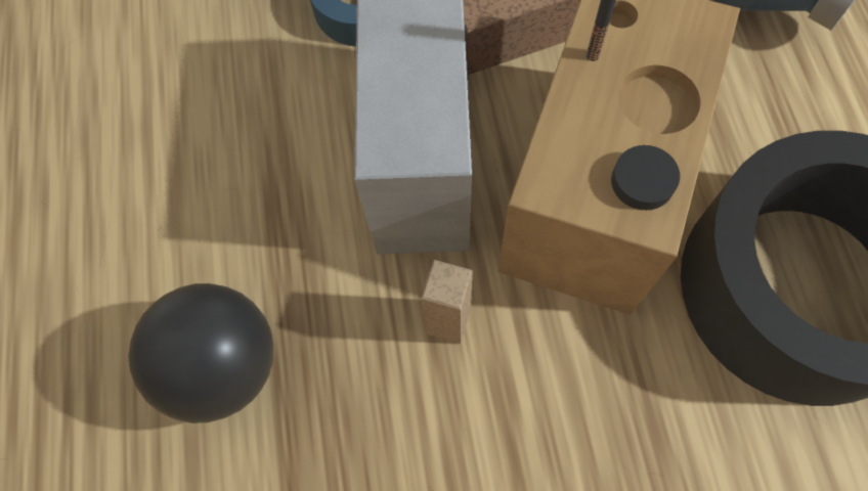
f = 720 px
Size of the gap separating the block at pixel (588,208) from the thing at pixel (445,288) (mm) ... 22
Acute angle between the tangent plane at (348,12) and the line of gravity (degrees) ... 90
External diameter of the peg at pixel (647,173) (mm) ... 23
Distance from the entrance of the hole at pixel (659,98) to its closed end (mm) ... 8
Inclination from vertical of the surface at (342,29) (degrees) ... 0
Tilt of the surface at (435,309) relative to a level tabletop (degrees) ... 90
